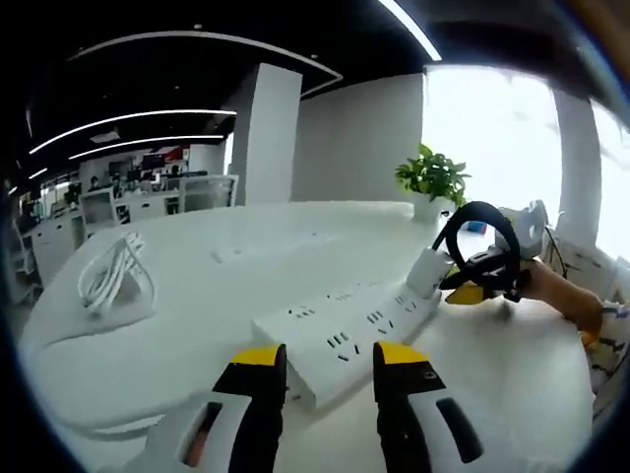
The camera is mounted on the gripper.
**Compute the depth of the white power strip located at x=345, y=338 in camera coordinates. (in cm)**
Roughly 14.6 cm from the viewpoint.

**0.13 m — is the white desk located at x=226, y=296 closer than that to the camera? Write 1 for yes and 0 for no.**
0

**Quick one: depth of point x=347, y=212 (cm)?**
89.9 cm from the camera.

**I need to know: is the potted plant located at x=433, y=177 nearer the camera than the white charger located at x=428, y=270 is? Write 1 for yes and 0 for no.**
0

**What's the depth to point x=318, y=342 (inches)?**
Maybe 5.5 in.

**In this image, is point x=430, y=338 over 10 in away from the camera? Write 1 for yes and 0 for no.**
0

